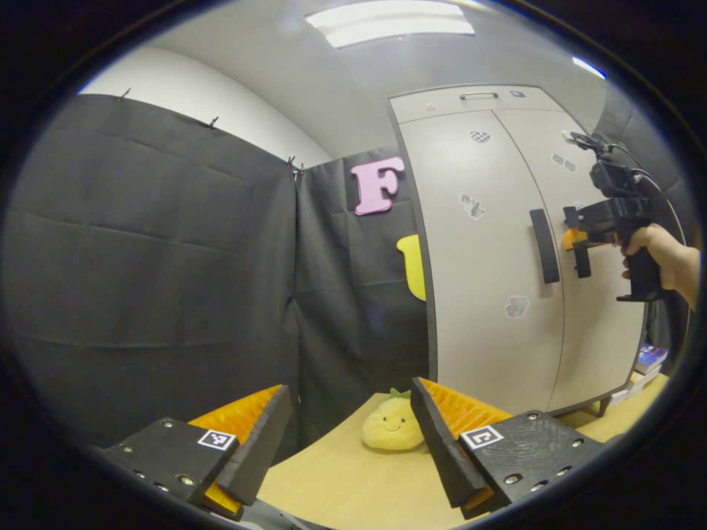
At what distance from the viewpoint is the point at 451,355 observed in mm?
401

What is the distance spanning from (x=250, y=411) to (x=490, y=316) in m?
0.421

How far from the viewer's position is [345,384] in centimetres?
101.2

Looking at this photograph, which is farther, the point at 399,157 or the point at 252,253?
the point at 399,157

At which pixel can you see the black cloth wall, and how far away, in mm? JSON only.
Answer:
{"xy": [157, 266], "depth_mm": 577}

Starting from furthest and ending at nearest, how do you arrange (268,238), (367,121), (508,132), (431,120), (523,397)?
(367,121) → (268,238) → (431,120) → (508,132) → (523,397)

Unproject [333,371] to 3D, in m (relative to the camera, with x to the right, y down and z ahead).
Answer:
(-0.095, 0.582, 1.027)

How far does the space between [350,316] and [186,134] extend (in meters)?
1.206

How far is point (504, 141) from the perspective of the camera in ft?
1.259

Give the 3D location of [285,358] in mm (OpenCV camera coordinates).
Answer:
(-300, 468, 937)

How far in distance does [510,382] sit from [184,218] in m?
1.097

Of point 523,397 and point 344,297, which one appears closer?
point 523,397

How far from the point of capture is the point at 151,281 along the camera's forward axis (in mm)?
547

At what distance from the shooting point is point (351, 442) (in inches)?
19.29

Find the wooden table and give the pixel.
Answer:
[350,478]

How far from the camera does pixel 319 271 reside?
3.601 feet

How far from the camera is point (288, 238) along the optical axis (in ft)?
3.721

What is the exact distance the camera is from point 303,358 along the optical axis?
1040mm

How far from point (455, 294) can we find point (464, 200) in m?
0.214
